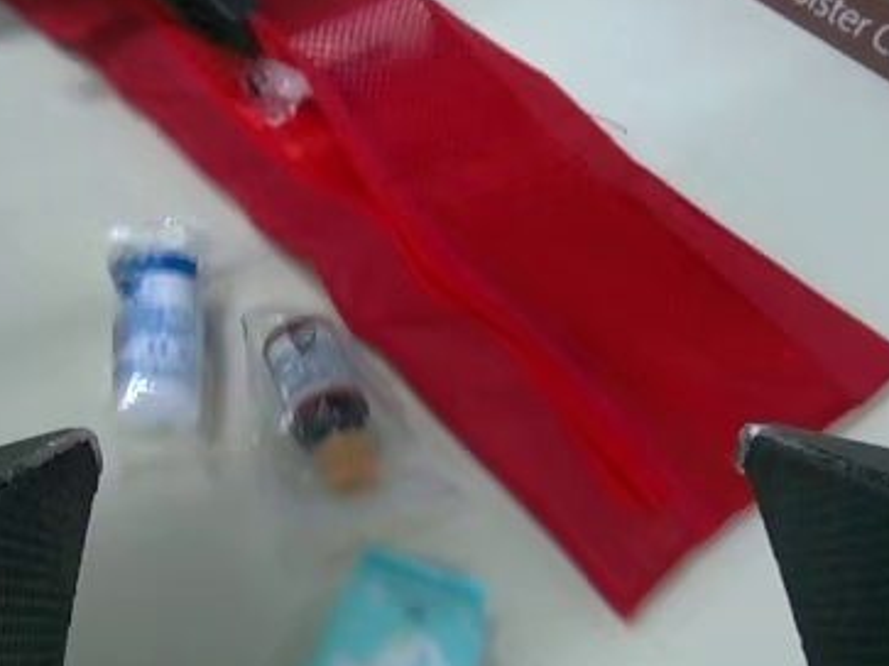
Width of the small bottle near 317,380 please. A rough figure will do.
1 in
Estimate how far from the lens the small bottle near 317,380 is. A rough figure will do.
13 in
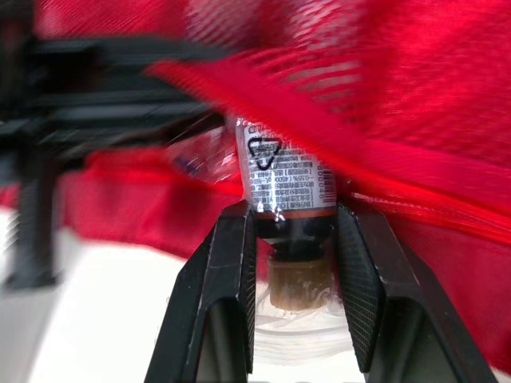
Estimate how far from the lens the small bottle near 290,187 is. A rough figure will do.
3 in
